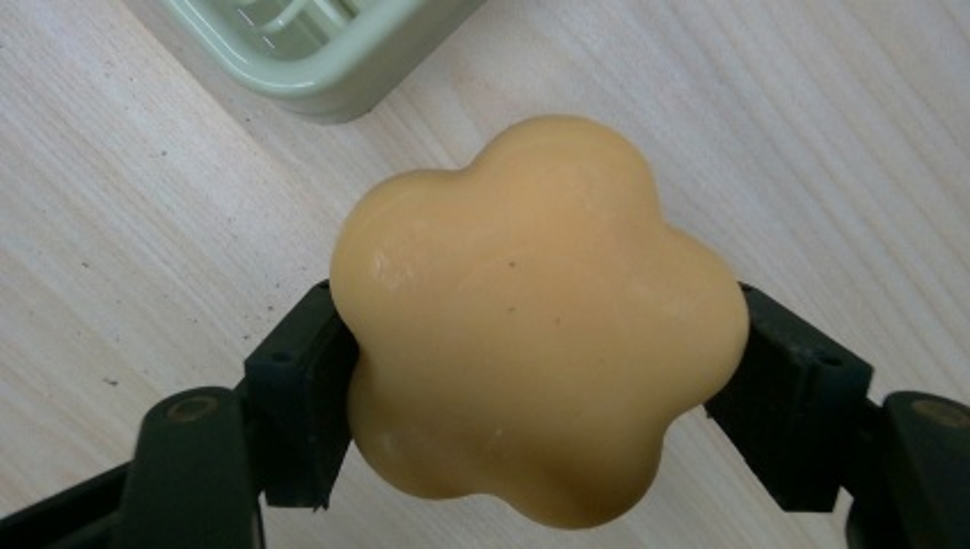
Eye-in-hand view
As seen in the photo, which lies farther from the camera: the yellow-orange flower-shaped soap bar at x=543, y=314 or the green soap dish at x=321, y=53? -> green soap dish
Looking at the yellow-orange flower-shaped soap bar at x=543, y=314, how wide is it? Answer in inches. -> 2.3
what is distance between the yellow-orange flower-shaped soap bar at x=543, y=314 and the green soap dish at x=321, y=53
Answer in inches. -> 3.3
